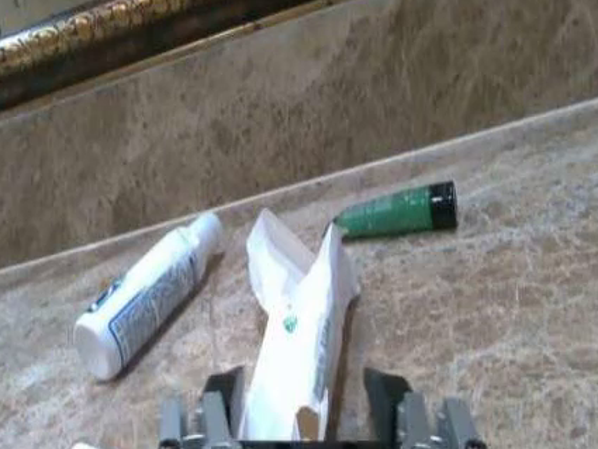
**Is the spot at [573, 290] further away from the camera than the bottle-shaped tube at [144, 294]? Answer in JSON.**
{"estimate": false}

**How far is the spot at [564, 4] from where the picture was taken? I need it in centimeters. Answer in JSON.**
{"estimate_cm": 42.5}

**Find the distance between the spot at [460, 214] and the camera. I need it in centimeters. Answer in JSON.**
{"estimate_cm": 35.3}

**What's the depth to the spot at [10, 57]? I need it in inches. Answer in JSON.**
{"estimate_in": 17.3}

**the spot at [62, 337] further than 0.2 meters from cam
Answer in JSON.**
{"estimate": true}

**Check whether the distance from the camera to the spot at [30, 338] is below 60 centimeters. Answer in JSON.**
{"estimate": true}

